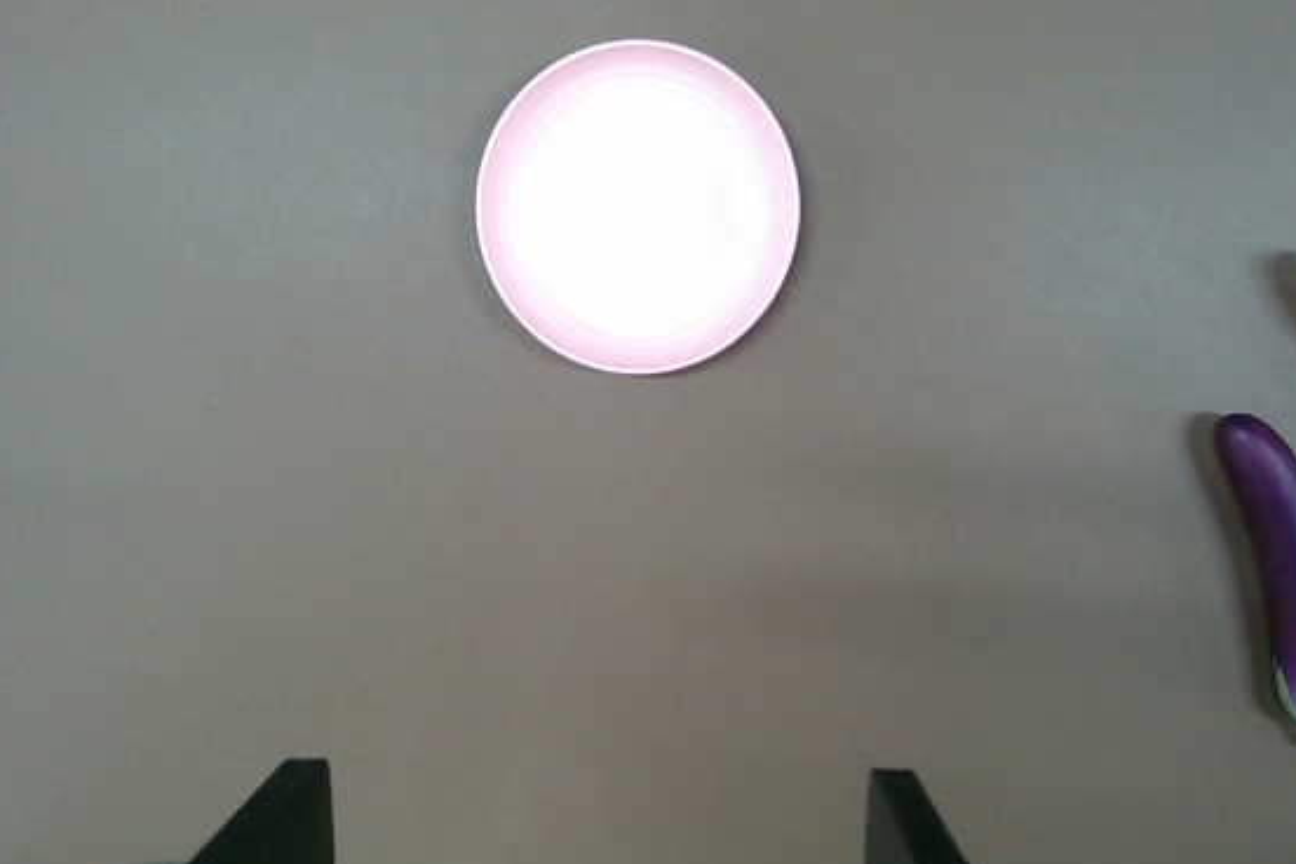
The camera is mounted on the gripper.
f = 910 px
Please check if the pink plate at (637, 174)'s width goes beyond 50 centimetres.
No.
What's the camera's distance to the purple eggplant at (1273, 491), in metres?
About 0.568 metres.
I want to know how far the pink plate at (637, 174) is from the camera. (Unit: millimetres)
About 565 millimetres.
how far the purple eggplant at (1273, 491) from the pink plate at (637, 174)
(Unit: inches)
About 17.6 inches.
